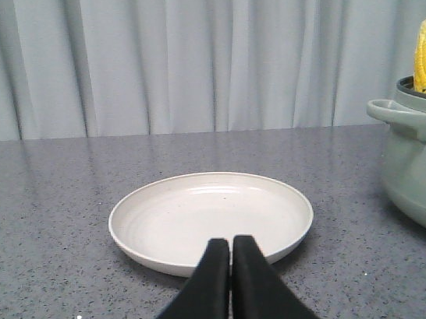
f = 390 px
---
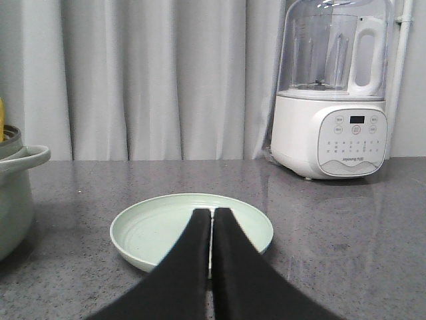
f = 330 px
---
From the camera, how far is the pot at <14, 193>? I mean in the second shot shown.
Maybe 35.5 centimetres.
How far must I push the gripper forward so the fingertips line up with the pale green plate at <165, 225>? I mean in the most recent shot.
That'd be 28.7 centimetres.
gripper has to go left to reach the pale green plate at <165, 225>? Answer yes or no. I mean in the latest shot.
Yes
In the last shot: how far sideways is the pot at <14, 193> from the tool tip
Roughly 21.1 centimetres to the left.
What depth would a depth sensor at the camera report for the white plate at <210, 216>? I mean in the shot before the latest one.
It's about 41.8 centimetres away.
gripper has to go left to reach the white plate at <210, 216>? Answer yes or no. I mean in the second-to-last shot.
Yes
